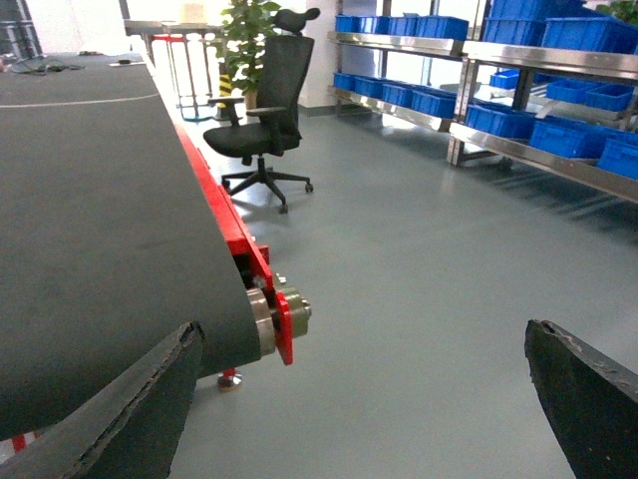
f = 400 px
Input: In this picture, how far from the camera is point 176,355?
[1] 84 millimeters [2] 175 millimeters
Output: 1
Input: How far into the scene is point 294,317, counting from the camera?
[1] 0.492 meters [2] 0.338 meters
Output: 1
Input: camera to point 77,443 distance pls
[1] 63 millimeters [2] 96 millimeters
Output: 1
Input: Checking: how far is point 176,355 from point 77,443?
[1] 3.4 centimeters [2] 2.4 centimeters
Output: 2
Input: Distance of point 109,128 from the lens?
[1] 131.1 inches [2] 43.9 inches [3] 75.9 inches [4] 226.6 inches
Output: 2
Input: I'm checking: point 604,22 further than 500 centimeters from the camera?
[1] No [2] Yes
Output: 1
